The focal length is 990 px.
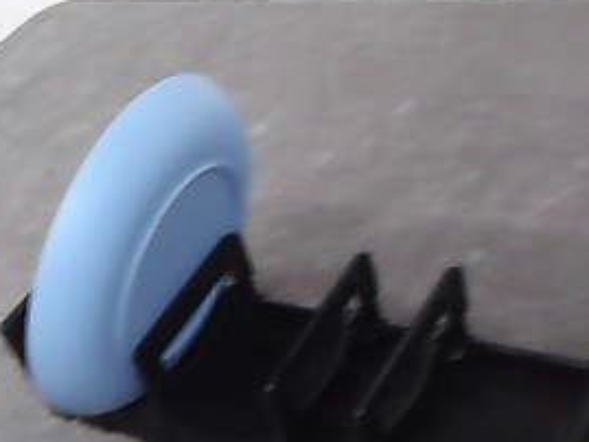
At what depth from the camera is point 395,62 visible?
2.702 feet

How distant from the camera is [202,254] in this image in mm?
552

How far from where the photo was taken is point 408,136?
738mm

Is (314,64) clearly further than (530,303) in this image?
Yes

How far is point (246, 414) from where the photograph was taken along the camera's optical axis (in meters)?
0.55

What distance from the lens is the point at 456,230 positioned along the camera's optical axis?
0.64 meters

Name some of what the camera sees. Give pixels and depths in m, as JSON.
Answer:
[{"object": "black rack", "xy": [388, 421], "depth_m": 0.486}]

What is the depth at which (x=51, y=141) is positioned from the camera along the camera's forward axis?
889mm

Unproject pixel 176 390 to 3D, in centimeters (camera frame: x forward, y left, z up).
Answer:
(55.9, 6.7, -9.7)

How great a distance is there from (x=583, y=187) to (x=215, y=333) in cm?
24.4

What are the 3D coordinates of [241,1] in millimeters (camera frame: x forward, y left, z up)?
(999, 53, 215)

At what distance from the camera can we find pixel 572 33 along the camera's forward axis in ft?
2.55

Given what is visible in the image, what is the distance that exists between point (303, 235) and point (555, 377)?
0.21 m

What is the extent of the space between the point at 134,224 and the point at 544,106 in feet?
1.18

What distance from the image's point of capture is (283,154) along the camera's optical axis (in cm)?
76.5

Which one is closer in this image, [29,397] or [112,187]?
[112,187]

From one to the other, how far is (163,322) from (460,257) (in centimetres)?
19.8

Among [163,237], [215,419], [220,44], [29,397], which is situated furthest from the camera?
[220,44]
